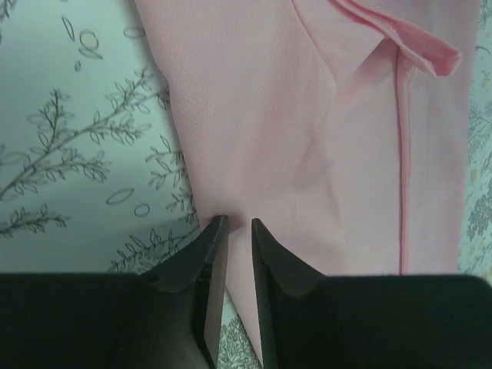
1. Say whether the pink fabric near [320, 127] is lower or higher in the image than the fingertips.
The pink fabric near [320, 127] is higher in the image.
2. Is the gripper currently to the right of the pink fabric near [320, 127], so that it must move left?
No.
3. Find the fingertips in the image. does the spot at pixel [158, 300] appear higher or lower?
The spot at pixel [158, 300] is lower in the image.
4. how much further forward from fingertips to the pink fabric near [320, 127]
5.3 centimetres ahead.
